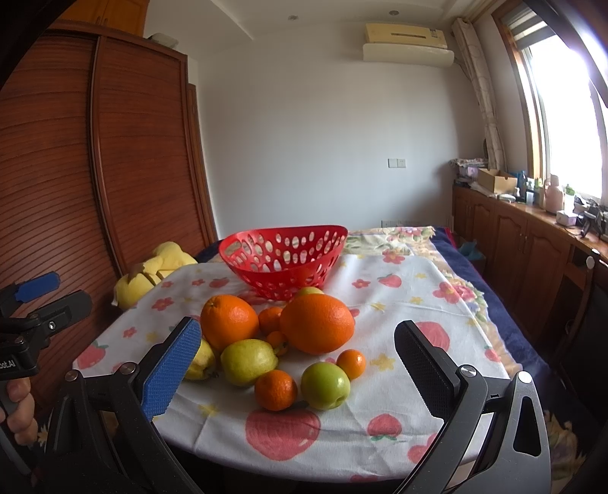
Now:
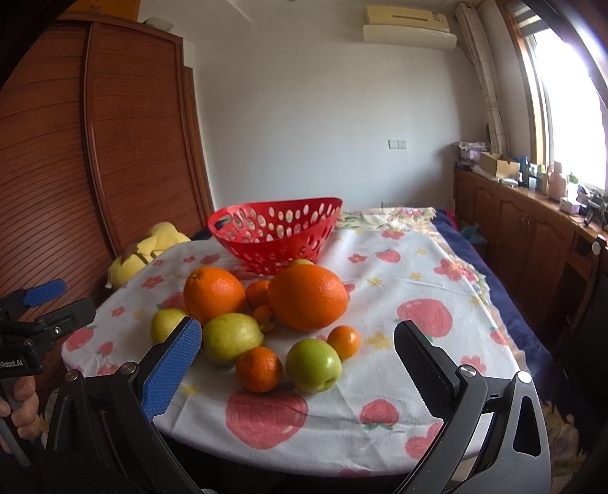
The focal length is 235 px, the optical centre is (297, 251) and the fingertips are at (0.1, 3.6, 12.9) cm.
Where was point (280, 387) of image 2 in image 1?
[295, 406]
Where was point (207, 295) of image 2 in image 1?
[224, 322]
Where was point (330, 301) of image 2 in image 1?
[339, 328]
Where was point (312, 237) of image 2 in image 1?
[320, 266]
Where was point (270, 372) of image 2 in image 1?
[287, 393]
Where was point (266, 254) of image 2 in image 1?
[276, 282]
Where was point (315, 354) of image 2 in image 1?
[326, 376]
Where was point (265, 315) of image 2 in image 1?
[279, 341]
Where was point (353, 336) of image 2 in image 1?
[360, 359]
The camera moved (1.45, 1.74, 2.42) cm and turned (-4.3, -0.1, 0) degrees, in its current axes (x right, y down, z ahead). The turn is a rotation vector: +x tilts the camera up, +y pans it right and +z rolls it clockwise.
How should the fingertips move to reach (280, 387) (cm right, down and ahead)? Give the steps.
Match in image 1: (295, 406)
Lens distortion: too large to triangulate
Depth by eye ~ 20.6 cm
Right of the camera ~ -1.8 cm
Down from the camera ~ 13.6 cm
Offset = (right, down, depth) - fingertips = (-1.8, 13.6, 20.6) - (0.1, 3.6, 12.9) = (-1.9, 10.0, 7.7) cm
Would the fingertips close on that exact spot? no
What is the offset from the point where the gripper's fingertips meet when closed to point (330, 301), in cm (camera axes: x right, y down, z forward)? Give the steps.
Match in image 1: (339, 328)
Lens distortion: small
Without the rotation = (339, 328) rotated by (4.3, 0.1, 0) degrees = (339, 309)
Parallax in x = 339 - 330 = 9 px, too small to triangulate
Depth by eye ~ 24.6 cm
Right of the camera = (x - centre x) * depth / focal length = (330 - 297) * 24.6 / 235 = 3.5 cm
Down from the camera = (y - centre y) * depth / focal length = (301 - 251) * 24.6 / 235 = 5.2 cm
Offset = (right, down, depth) - fingertips = (3.5, 5.2, 24.6) - (0.1, 3.6, 12.9) = (3.4, 1.6, 11.7) cm
Would the fingertips close on that exact spot? no
